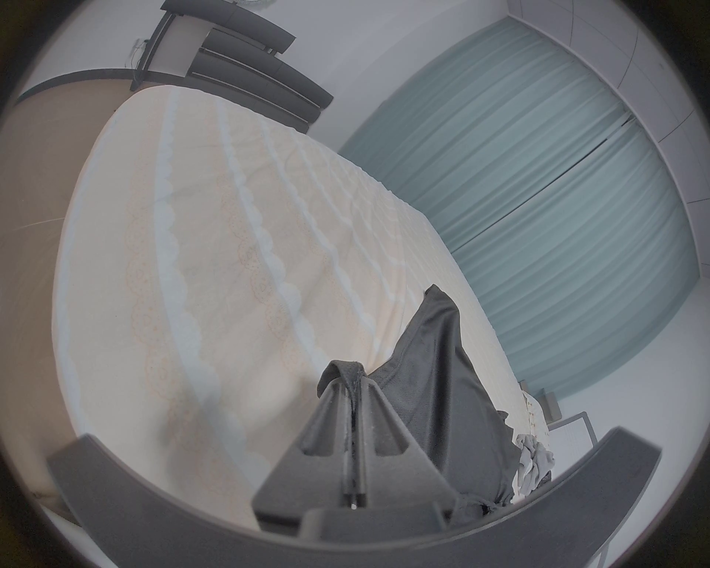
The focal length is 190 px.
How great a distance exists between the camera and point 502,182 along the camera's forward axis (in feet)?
3.66

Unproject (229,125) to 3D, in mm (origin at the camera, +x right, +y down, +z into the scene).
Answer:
(-174, -221, 189)

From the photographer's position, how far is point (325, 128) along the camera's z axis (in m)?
1.60

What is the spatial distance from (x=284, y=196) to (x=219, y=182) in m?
0.07

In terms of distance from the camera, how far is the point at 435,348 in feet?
0.81

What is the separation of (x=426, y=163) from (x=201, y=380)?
1.86 metres

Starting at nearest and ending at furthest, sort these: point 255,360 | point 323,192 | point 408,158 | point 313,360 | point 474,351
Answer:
1. point 255,360
2. point 313,360
3. point 323,192
4. point 474,351
5. point 408,158

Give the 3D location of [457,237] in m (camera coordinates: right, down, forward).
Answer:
(0.822, -0.365, 1.385)

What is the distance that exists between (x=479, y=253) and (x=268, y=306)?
1.59 m

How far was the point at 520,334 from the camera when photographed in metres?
1.19

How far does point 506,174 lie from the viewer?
1084 mm

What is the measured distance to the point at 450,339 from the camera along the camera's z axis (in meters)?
0.27

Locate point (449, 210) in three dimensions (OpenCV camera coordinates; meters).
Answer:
(0.765, -0.594, 1.388)

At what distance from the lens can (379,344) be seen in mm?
183

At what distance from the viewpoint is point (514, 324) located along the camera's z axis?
3.960 feet

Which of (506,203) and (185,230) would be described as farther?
(506,203)

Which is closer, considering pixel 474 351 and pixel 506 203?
pixel 474 351

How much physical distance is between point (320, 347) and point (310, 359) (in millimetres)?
13

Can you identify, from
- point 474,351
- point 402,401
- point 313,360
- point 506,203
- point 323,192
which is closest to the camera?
point 313,360

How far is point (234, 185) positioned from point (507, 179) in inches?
67.75

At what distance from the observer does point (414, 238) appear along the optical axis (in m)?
0.56

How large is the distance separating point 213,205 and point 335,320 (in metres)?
0.14

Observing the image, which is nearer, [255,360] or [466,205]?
[255,360]
